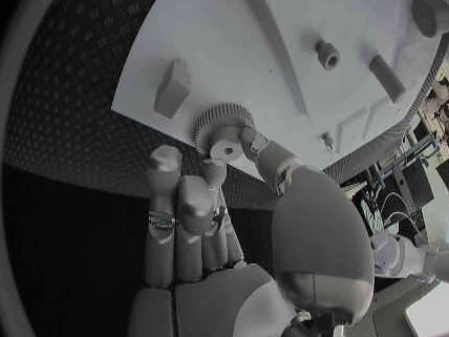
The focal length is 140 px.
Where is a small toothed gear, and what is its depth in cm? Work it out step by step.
Position in the image: (216, 117)
Edge pixels: (194, 139), (246, 109)
Apparent size = √((246 − 194)² + (139 − 109)²) = 60 px
Physical size ≈ 4.9 cm
Distance from the camera = focal length × physical size / apparent size = 140 × 4.9 / 60 = 11.4 cm
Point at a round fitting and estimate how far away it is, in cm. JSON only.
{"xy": [328, 56], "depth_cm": 6.2}
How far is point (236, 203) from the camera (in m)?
0.363
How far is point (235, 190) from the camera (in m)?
0.289
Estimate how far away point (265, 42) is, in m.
0.077
